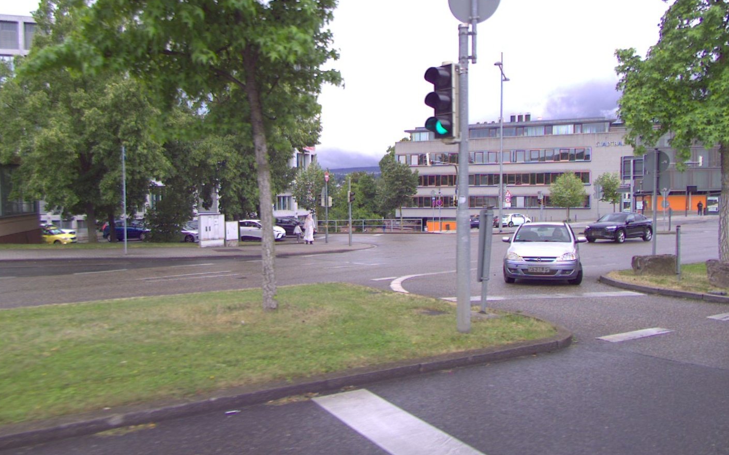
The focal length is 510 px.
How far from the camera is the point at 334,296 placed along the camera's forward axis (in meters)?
8.73

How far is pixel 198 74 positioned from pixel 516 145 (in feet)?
248

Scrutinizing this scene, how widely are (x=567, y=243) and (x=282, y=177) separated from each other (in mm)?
17053

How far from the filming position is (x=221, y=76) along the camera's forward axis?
642 cm

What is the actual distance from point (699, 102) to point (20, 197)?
24.2 metres

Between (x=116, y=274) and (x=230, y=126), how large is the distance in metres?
8.49

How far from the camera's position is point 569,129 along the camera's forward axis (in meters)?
76.6

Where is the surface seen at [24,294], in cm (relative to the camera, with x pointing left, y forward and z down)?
(657, 936, 125)

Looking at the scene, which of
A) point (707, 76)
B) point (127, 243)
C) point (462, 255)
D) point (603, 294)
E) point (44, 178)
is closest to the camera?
point (462, 255)

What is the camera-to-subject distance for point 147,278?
12.3 meters

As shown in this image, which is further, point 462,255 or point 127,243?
point 127,243

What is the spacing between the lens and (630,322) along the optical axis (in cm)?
742

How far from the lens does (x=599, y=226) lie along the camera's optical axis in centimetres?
3008

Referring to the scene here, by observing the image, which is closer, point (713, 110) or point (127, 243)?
point (713, 110)

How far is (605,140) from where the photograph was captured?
73604mm

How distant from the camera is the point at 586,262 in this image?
1707 centimetres

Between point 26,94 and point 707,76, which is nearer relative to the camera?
point 707,76

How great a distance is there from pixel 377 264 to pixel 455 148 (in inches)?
416

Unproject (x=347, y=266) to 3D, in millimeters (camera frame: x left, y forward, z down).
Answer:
(545, 15775, 1144)

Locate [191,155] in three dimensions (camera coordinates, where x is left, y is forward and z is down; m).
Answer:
(8.09, 23.01, -3.20)

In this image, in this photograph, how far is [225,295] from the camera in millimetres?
8452

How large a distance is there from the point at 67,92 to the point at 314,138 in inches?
430

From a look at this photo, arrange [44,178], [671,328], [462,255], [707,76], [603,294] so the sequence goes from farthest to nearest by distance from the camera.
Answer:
[44,178] → [707,76] → [603,294] → [671,328] → [462,255]
